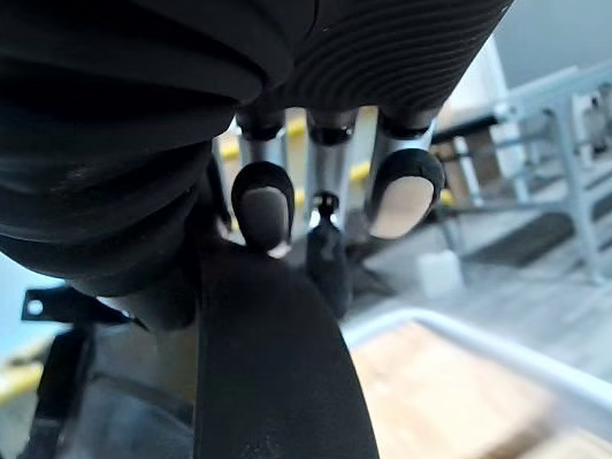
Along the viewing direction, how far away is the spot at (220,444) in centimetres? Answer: 5.6 cm
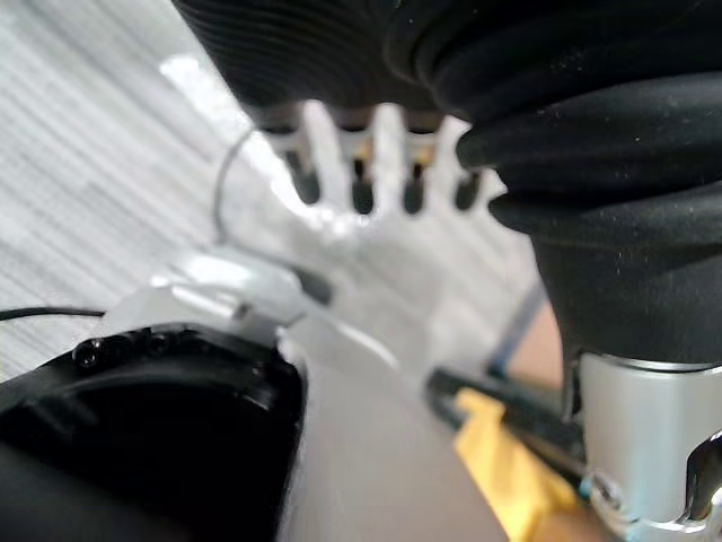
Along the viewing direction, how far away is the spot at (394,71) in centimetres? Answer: 8.1 cm
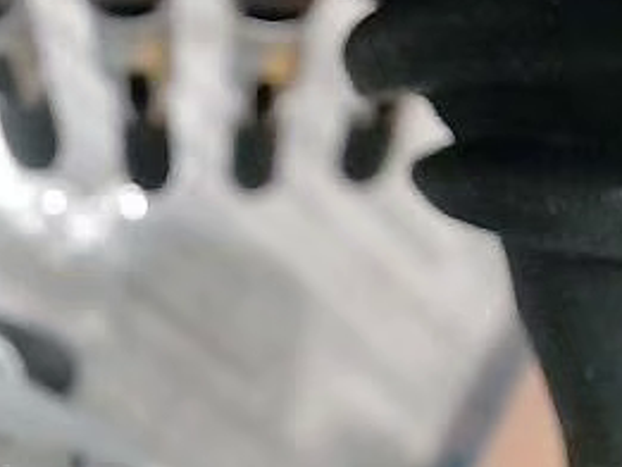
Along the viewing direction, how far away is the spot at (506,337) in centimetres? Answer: 78.7 cm
